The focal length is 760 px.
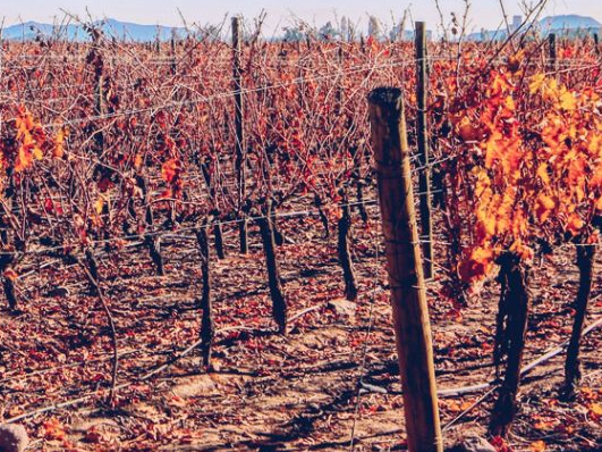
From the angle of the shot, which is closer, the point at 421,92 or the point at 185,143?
the point at 421,92

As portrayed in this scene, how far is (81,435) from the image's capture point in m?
4.72

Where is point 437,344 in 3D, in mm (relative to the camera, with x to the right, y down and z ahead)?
(1033, 917, 6418)

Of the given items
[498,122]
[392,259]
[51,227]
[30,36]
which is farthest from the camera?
[30,36]

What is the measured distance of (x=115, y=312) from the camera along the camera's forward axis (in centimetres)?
698

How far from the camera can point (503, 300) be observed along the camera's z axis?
5081 millimetres

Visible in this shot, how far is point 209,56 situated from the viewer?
37.0 ft

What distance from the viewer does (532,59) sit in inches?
246

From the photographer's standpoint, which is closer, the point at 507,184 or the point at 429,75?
the point at 507,184

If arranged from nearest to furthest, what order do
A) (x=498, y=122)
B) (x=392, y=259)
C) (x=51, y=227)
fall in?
(x=392, y=259) → (x=498, y=122) → (x=51, y=227)

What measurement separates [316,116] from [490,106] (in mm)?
3502

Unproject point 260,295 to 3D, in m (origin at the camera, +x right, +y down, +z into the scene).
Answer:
(-0.42, 0.68, 7.66)

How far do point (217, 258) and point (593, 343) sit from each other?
13.2ft

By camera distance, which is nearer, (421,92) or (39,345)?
(39,345)

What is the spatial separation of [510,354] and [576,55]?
8.14 m

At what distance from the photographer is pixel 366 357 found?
20.0ft

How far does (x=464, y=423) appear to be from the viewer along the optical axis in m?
5.05

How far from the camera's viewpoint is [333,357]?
613 cm

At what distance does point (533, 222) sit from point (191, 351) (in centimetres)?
271

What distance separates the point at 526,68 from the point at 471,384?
217cm

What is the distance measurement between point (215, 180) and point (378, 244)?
3197mm

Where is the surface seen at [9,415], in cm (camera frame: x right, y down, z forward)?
(-190, 124, 487)

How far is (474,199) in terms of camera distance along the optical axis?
4.68m
